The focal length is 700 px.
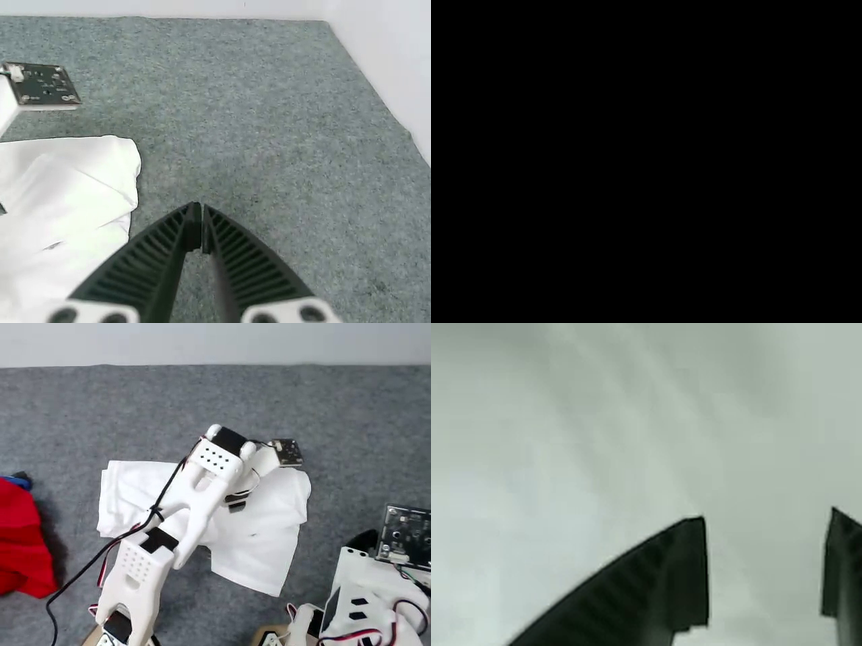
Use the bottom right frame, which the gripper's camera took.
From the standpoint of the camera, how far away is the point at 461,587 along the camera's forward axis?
19.7cm

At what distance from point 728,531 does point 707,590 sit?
5.1cm

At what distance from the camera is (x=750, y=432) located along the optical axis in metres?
0.164

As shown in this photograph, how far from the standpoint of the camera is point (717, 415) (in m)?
0.163

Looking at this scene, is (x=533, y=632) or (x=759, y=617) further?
(x=759, y=617)

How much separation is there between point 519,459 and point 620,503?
2.6 cm

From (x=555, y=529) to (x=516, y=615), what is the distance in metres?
0.030

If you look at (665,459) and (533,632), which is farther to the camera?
(665,459)

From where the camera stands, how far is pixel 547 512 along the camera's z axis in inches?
7.16

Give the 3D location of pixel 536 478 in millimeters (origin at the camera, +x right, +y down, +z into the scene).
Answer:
(-26, -2, 178)

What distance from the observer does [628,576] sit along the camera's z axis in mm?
117

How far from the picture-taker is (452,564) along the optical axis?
0.636 feet

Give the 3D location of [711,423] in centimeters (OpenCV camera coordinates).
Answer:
(1.5, -1.4, 16.4)

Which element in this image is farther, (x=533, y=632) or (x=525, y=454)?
(x=525, y=454)

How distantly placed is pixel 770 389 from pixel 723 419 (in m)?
0.013

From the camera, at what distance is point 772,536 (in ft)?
0.577

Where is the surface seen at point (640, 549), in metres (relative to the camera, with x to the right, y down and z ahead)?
(-0.001, 0.011, 0.124)

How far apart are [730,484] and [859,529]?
0.053 metres

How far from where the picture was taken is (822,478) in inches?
6.55

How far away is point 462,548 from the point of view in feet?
0.627

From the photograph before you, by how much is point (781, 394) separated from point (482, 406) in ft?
0.229
